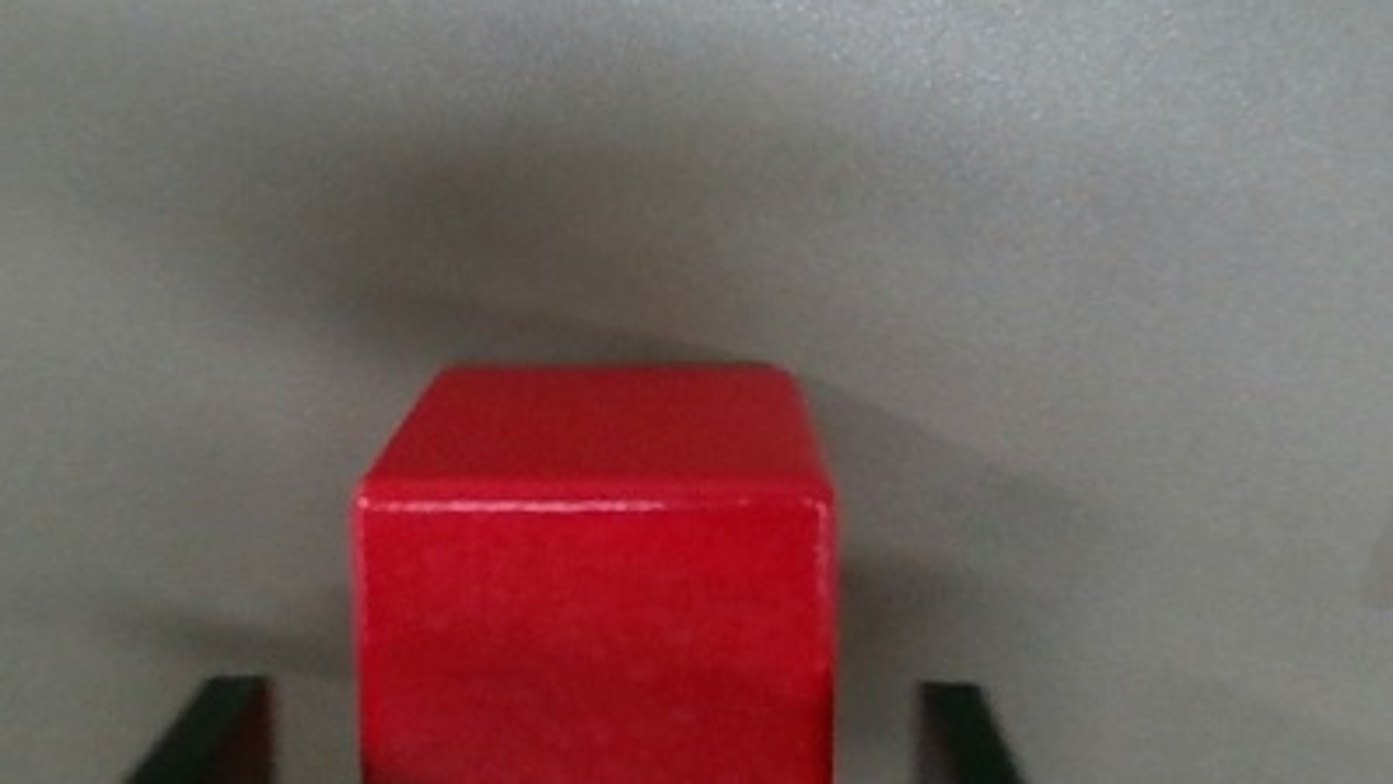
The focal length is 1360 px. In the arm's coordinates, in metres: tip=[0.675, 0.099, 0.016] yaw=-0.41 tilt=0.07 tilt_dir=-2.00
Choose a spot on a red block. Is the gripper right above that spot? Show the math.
Red block: pixel (593, 645)
Going straight down, the gripper lands at: (594, 734)
Gap right in the image ≈ 0.002 m
Gap up in the image ≈ 0.021 m
Image right, in the arm's axes = (cos(yaw), sin(yaw)) = (cos(-0.41), sin(-0.41)) = (0.917, -0.399)
Image up, in the arm's axes = (-sin(yaw), cos(yaw)) = (0.399, 0.917)
Move = gap right × image right + gap up × image up = 0.002 × (0.917, -0.399) + 0.021 × (0.399, 0.917) = (0.010, 0.018) m
Target = tip + move = (0.675, 0.099) + (0.010, 0.018) = (0.685, 0.117) m
Length of the move = √(0.010² + 0.018²) = 0.021 m
Lined up (within 0.02 m)? 0.021 ≥ 0.02, so no
